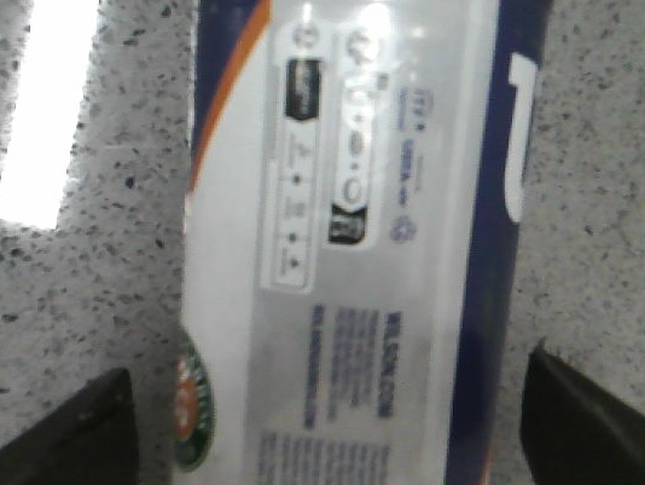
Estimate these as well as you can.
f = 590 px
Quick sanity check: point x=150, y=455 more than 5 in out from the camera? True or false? True.
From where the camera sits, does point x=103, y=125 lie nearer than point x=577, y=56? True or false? True.
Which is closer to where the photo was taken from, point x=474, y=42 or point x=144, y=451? Point x=474, y=42.
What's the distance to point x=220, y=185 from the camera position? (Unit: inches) Around 3 in.
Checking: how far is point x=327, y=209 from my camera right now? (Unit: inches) Around 3 in.
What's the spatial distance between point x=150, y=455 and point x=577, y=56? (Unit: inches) Around 7 in.
